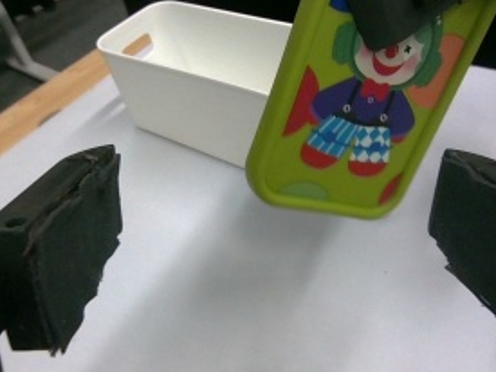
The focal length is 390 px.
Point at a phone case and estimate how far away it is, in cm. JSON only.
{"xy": [358, 103], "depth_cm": 15.4}
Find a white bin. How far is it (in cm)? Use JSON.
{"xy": [193, 55], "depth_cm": 40.3}
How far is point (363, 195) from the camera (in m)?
0.174
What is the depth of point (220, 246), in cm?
29.3
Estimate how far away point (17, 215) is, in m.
0.060
